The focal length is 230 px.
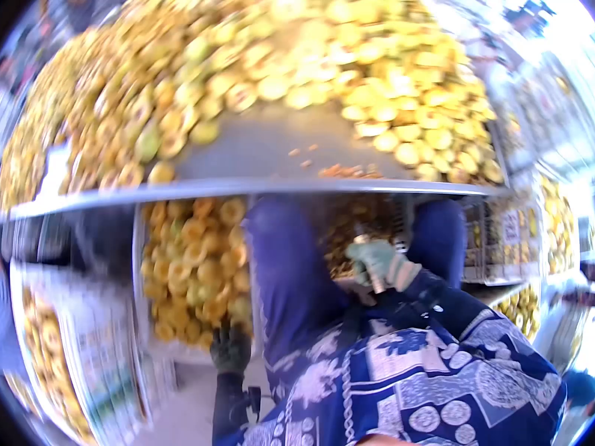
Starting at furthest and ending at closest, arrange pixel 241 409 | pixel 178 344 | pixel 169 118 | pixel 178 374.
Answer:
pixel 178 374 → pixel 178 344 → pixel 169 118 → pixel 241 409

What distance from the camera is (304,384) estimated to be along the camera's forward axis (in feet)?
0.803

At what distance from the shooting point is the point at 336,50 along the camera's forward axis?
0.375m

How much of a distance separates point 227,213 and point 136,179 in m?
0.253

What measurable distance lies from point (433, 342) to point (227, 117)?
0.605m

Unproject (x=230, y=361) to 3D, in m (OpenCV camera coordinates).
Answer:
(-0.160, 0.328, 0.451)

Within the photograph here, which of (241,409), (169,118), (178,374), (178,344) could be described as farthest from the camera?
(178,374)

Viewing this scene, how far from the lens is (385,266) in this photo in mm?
379

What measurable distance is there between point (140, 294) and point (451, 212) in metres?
0.829

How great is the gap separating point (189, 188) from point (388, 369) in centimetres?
47.9

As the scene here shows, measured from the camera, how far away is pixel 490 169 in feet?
1.530

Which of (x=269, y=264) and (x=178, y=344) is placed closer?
(x=269, y=264)

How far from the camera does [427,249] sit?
1.441 ft

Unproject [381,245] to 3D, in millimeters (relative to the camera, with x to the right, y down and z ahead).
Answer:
(154, 41, 400)

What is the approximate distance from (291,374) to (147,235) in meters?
0.525

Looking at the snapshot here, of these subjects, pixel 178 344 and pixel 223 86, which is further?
pixel 178 344

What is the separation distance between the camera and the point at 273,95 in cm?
46.7

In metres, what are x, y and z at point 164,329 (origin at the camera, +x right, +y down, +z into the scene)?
(-0.372, 0.296, 0.508)

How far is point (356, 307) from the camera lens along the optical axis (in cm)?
44.5

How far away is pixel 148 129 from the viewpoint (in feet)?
1.323

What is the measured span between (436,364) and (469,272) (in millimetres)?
686

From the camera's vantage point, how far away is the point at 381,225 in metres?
0.710

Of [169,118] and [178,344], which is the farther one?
[178,344]
